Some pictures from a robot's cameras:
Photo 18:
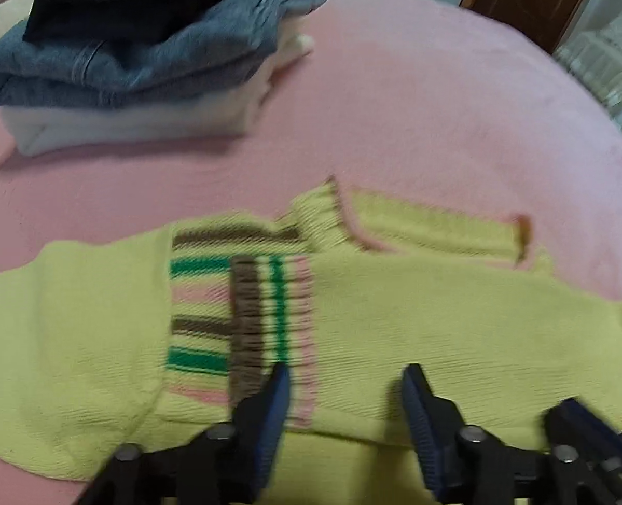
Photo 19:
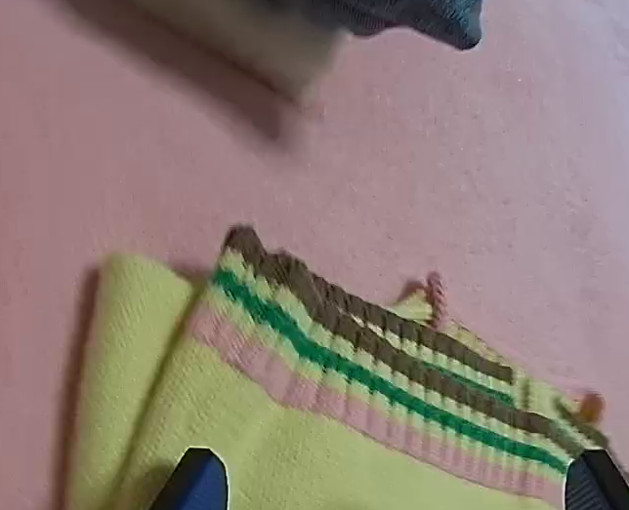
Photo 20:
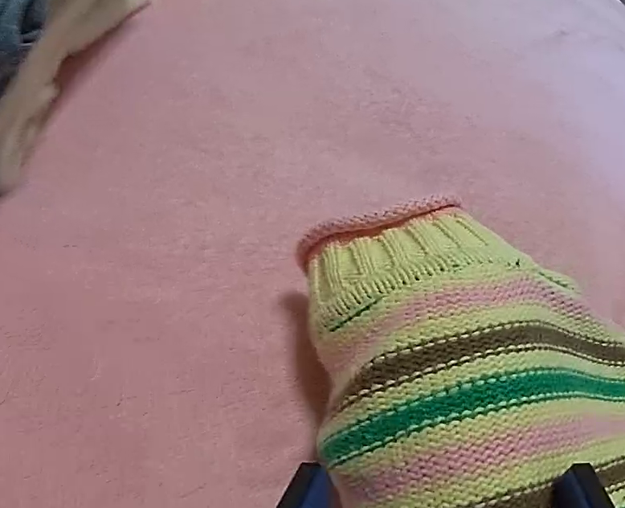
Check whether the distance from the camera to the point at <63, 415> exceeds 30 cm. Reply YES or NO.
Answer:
NO.
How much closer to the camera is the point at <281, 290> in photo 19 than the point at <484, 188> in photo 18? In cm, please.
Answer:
4.8 cm.
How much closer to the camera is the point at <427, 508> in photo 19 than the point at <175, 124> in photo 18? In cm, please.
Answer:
3.2 cm.
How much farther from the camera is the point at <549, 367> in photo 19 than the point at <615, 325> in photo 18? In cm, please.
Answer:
12.4 cm.
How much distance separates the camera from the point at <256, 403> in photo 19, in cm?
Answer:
14.6 cm.
